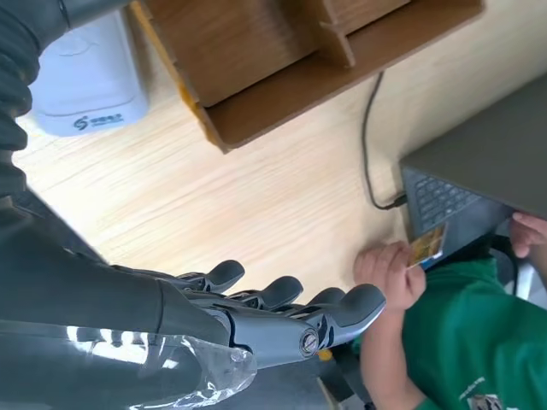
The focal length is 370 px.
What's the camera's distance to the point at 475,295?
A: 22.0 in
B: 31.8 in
B
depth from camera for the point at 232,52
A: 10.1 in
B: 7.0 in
A
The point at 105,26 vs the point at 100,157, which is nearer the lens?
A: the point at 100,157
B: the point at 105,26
B
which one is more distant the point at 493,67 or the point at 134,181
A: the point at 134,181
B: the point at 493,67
B
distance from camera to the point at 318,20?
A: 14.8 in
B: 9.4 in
B
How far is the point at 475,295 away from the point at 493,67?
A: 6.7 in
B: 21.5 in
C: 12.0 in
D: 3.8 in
B
